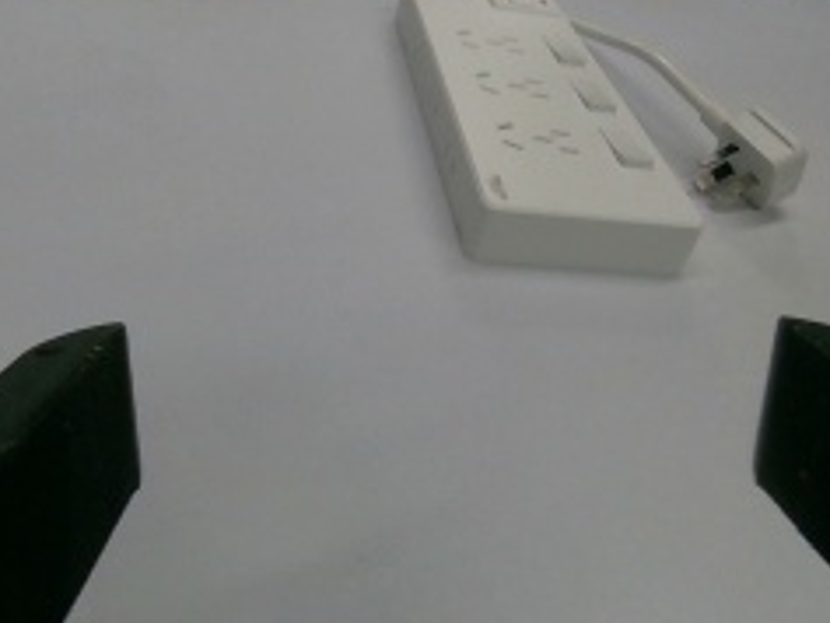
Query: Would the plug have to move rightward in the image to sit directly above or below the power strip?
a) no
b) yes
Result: a)
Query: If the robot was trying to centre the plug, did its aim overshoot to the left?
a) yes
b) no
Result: a)
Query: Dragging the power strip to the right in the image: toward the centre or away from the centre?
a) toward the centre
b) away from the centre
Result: b)
